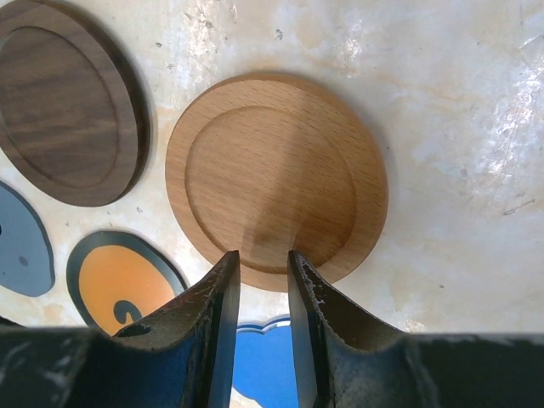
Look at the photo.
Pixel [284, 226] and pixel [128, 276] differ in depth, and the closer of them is pixel [284, 226].
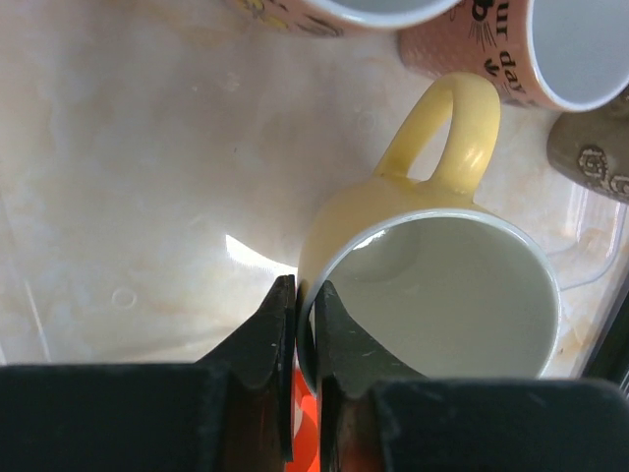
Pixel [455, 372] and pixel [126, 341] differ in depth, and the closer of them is pixel [455, 372].
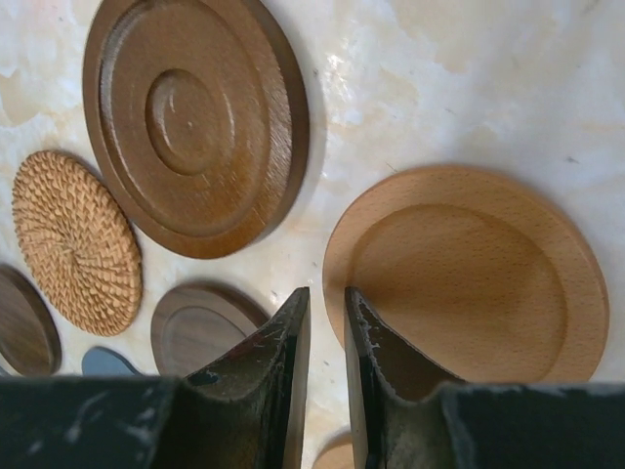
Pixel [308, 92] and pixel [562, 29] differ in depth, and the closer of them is pixel [562, 29].
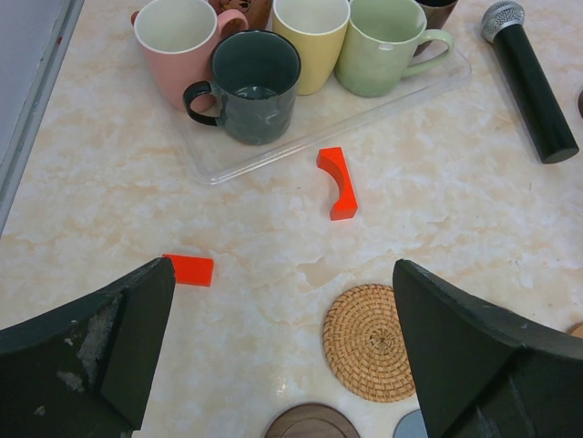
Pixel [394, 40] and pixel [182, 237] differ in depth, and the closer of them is pixel [182, 237].
